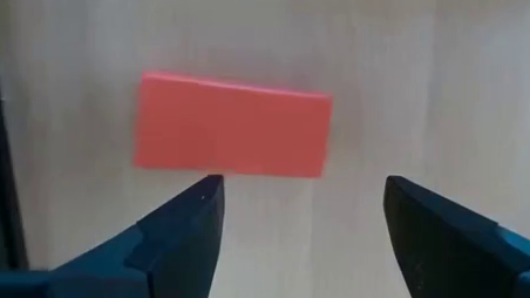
Operator: please estimate depth for the red block @ (232, 126)
I need it in centimeters. Round it. Answer in JSON.
Robot: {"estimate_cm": 12}
Operator: Lateral offset, tool tip to the red block @ (232, 126) (centimeters)? Round it. Answer in JSON. Positive means right.
Robot: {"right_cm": -2}
Operator: Looking at the wrist feed, should the fingers be moved up or down to point at the red block @ (232, 126)? Answer in JSON.
Robot: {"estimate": "up"}
